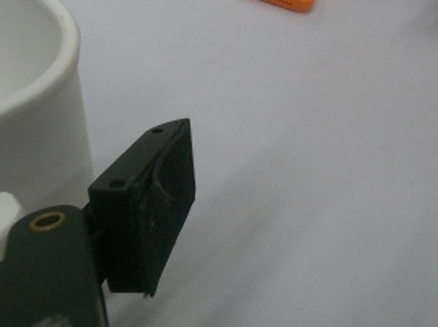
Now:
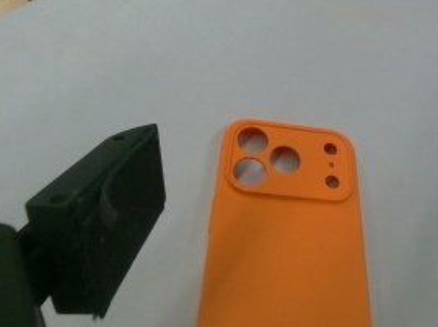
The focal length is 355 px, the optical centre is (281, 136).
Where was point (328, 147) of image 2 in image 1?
out of view
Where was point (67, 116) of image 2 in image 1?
out of view
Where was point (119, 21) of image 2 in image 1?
out of view
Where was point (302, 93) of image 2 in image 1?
out of view
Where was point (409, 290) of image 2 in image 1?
out of view
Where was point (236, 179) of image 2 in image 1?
out of view
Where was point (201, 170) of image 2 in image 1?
out of view
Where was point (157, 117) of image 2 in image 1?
out of view
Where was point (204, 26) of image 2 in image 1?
out of view
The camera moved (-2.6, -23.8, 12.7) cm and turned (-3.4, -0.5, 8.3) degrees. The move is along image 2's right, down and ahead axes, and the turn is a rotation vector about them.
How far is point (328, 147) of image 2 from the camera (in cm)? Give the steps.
Same point in image 1: out of view, so can't triangulate
Depth by eye ≈ 20.2 cm
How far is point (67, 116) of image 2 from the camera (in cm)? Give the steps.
Same point in image 1: out of view, so can't triangulate
Depth by eye ≈ 19.5 cm
